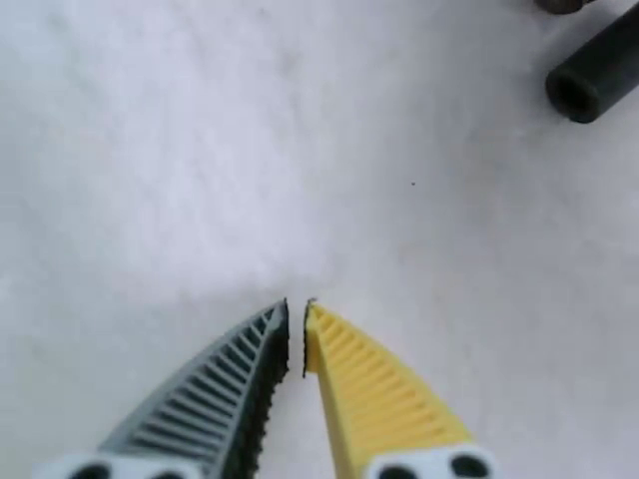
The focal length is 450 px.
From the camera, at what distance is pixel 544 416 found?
14.9cm

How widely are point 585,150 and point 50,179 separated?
18.8 centimetres

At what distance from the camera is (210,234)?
160 mm

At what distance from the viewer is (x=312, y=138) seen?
159 mm

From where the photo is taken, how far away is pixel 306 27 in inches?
6.36

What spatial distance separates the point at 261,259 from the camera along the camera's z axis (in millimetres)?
159

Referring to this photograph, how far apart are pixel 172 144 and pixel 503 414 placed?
147 millimetres

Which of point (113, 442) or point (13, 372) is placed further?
point (13, 372)

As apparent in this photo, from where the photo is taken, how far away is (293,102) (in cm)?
16.1

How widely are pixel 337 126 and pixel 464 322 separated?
0.081 m

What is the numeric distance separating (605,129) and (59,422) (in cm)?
21.4

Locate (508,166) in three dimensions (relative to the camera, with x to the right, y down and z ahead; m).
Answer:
(0.063, -0.025, 0.153)

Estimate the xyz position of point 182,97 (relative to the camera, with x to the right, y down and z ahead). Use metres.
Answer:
(-0.051, -0.052, 0.164)

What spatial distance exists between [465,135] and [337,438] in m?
0.109

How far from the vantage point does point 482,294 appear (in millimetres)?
152

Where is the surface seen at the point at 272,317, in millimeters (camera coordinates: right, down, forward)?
(-13, 21, 122)

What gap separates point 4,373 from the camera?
0.161 meters

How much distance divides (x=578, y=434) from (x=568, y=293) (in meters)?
0.046

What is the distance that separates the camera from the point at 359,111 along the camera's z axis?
0.158m

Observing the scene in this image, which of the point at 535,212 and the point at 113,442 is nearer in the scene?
the point at 113,442

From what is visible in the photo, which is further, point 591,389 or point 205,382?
point 591,389
